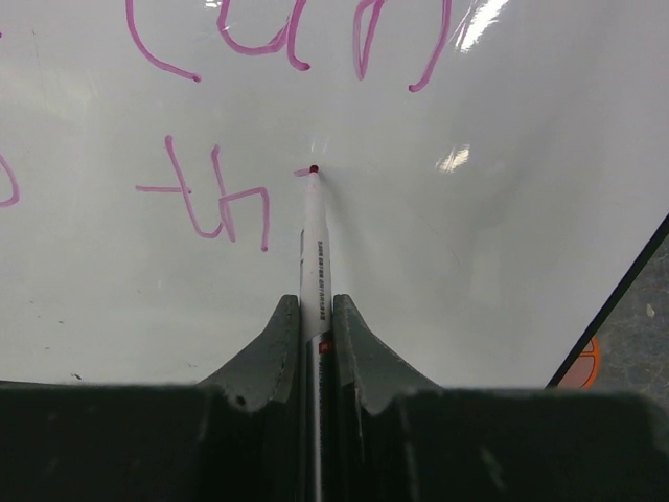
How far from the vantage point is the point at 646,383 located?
350mm

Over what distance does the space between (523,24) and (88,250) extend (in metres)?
0.204

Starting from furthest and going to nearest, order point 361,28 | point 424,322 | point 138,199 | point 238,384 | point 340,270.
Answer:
point 424,322 → point 340,270 → point 138,199 → point 361,28 → point 238,384

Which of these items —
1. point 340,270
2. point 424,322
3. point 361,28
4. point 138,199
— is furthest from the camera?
point 424,322

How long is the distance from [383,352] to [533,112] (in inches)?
4.79

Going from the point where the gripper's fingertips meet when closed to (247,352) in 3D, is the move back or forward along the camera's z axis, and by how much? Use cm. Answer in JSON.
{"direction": "back", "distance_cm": 5.4}

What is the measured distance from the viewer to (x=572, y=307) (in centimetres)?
23.3

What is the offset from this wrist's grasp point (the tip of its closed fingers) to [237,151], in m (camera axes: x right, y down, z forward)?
(-0.034, -0.057, 0.029)

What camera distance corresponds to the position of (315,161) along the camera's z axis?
7.13 inches

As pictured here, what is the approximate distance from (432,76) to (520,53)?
0.099 feet

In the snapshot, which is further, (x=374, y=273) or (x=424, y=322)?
(x=424, y=322)

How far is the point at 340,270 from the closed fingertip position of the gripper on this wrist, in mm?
69

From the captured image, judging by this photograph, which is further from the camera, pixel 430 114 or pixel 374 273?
pixel 374 273

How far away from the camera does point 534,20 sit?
0.150 m

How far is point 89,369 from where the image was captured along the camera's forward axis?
0.271 meters

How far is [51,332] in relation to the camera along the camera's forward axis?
24.9 cm

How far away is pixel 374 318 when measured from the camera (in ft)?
0.782

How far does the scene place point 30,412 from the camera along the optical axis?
33 millimetres

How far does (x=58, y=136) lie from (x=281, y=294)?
0.119 meters

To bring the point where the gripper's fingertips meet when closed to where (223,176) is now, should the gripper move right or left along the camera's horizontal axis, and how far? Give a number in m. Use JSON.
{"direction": "left", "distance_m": 0.041}

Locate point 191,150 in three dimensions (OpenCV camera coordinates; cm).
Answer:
(-5.7, -4.0, 17.8)

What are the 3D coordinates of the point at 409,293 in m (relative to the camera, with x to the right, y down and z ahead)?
(0.037, 0.021, 0.227)

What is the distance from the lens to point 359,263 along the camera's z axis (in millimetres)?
215

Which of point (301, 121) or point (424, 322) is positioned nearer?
point (301, 121)

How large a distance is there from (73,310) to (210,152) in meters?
0.129

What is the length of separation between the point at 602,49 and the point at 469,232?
0.083 metres

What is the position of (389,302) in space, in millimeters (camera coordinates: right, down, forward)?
(28, 26, 231)
